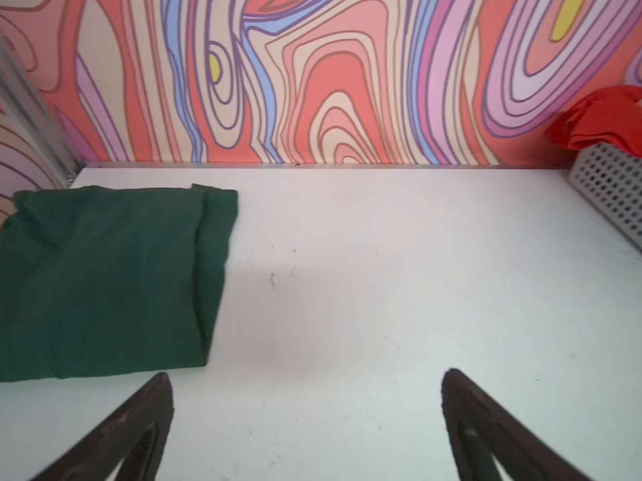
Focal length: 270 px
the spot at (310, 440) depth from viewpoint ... 0.232 m
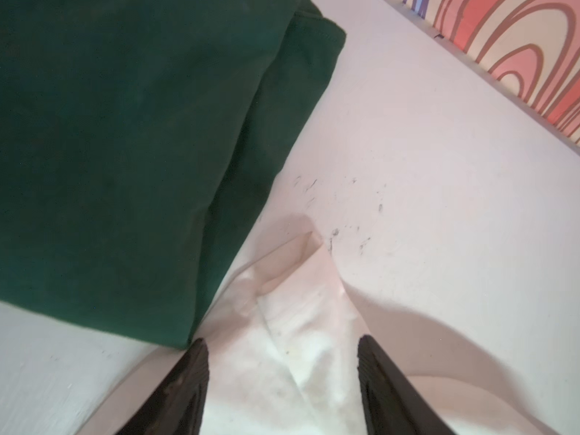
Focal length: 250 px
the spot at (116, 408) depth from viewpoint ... 0.131 m
